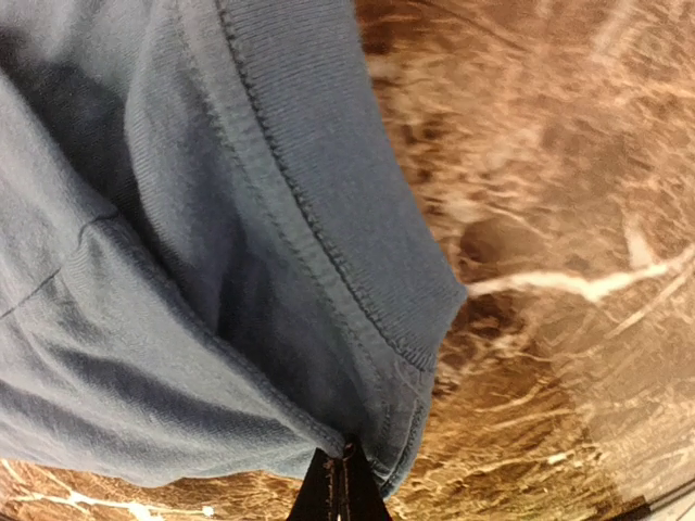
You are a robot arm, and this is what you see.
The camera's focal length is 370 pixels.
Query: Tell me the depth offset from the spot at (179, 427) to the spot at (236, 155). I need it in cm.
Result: -2.6
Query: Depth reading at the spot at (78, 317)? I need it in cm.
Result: 8.1
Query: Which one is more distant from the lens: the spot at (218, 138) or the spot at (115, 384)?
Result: spot at (115, 384)
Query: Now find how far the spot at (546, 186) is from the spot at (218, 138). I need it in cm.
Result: 6.8
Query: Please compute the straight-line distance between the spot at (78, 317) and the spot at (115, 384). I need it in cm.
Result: 2.2
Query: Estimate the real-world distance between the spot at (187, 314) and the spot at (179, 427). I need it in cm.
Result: 4.0
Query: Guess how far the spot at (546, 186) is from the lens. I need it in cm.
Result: 7.1
